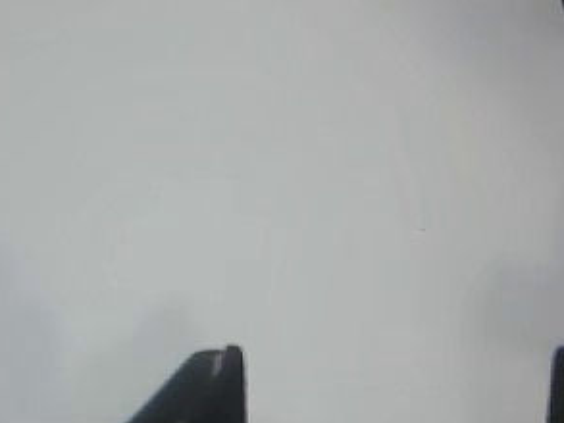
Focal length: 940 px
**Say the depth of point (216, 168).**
40.0 centimeters

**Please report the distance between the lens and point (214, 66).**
43.5 centimeters

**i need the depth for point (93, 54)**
44.7 centimeters

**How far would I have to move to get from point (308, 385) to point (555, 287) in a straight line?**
9.9 centimeters

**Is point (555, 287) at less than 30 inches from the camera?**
yes

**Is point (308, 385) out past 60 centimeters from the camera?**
no

